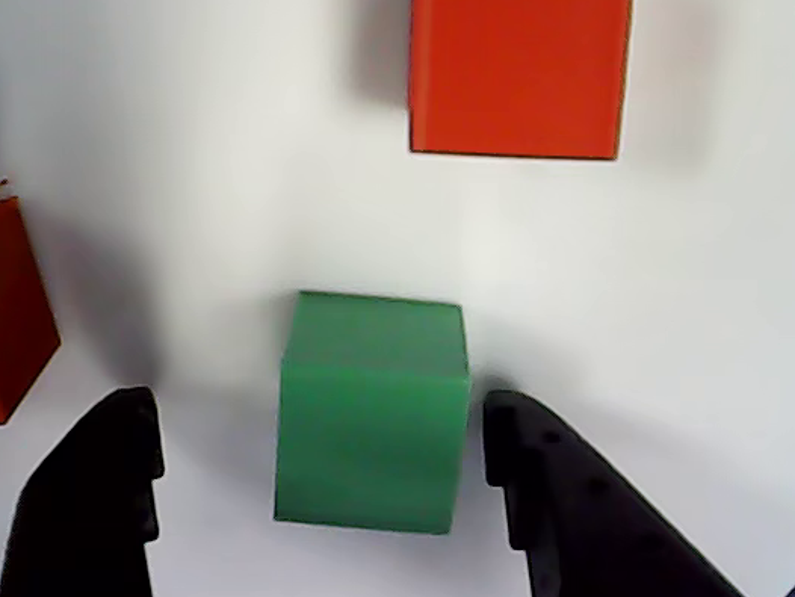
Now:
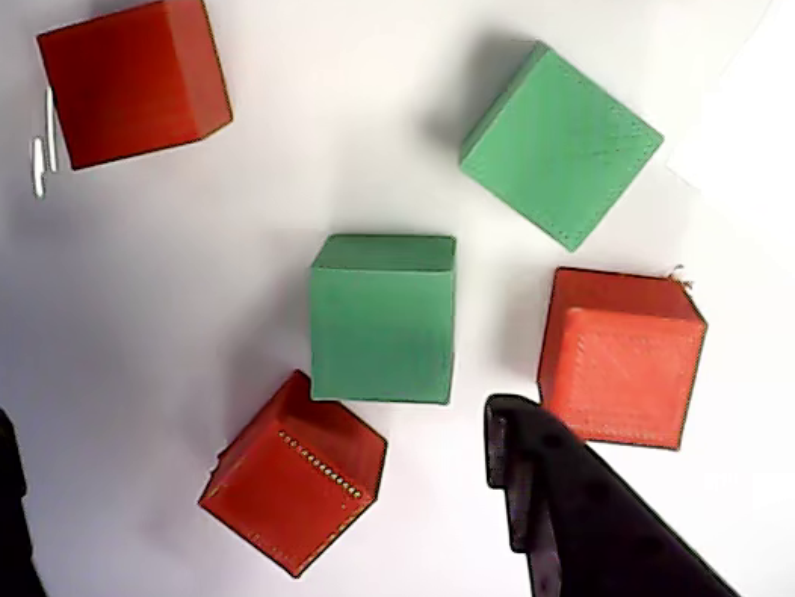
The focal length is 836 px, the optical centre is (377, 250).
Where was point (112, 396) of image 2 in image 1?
out of view
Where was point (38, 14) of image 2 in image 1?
out of view
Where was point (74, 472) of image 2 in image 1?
out of view
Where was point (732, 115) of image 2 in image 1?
out of view
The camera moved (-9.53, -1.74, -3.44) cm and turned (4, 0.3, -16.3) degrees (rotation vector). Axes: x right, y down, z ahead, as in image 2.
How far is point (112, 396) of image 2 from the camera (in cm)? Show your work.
In image 1: out of view, so can't triangulate
Depth ≈ 14.8 cm
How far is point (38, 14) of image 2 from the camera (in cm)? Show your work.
In image 1: out of view, so can't triangulate
Depth ≈ 13.5 cm
